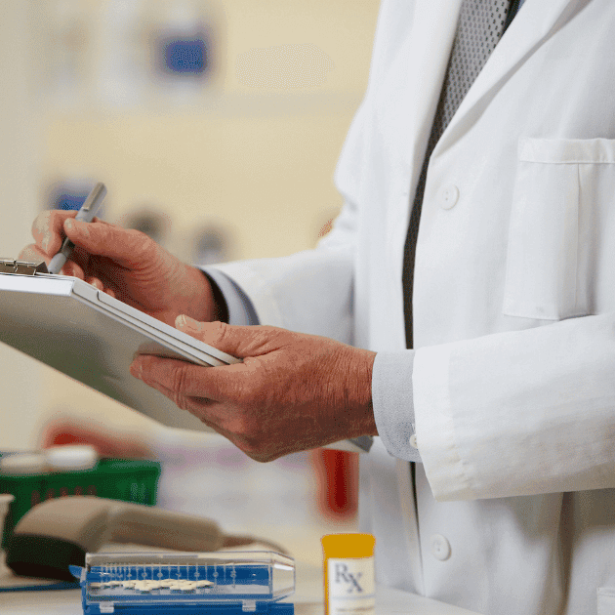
the green plastic basket at column 55, row 484 distance from viewpoint (millimeters): 1222
